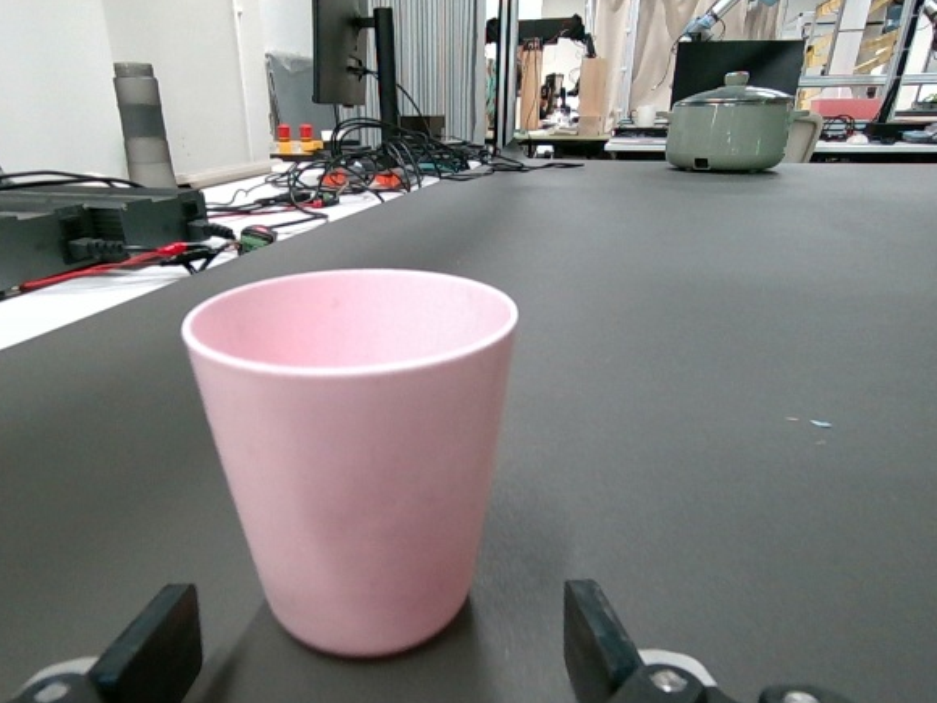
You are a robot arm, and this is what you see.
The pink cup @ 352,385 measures 6.1 cm across.
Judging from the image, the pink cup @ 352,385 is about 10.2 cm long.
